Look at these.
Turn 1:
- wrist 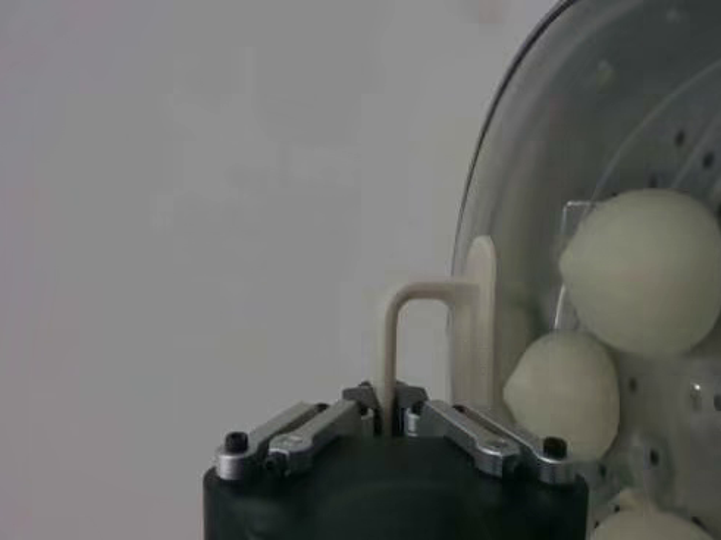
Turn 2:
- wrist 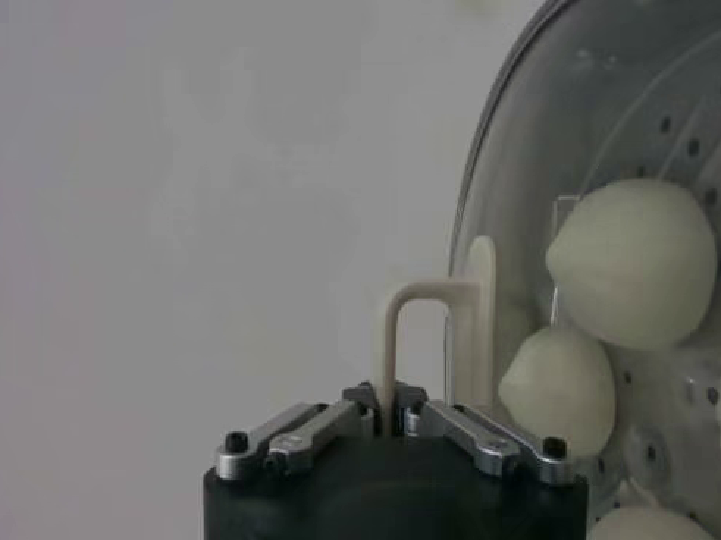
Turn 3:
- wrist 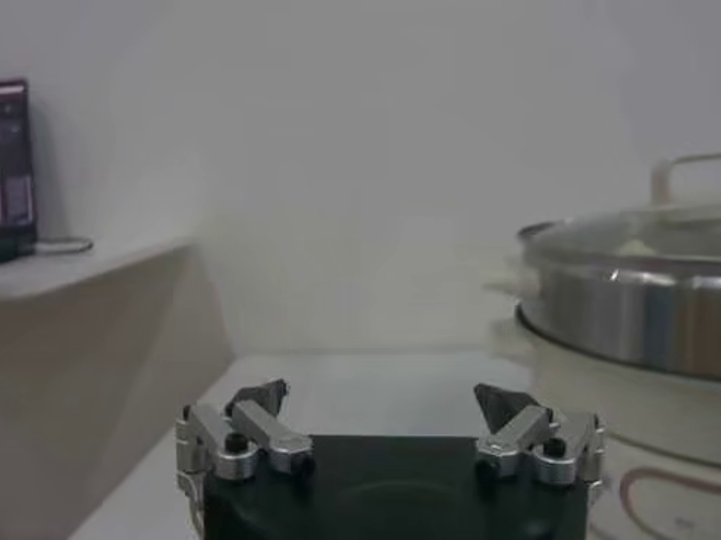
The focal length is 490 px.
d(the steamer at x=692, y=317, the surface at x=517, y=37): 55.3 cm.
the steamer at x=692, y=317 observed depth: 27.8 cm.
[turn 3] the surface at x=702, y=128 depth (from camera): 67.8 cm.
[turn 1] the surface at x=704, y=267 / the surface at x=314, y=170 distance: 39.7 cm.
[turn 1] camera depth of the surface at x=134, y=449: 50.8 cm.
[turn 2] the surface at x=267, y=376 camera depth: 52.5 cm.
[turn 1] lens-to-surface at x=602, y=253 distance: 24.2 cm.
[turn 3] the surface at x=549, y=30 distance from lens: 68.9 cm.
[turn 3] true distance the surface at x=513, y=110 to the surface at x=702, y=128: 26.2 cm.
